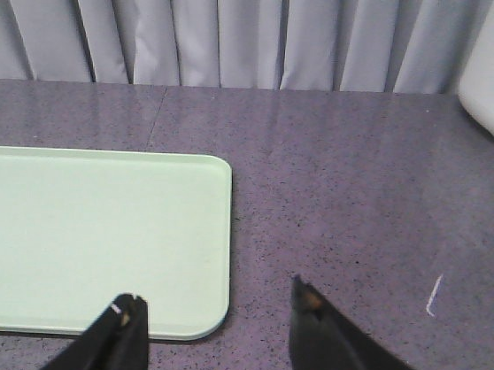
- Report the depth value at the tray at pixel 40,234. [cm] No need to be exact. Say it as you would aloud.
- Forty-three centimetres
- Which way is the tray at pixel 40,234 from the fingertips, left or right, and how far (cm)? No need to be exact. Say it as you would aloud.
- Seventeen centimetres to the left
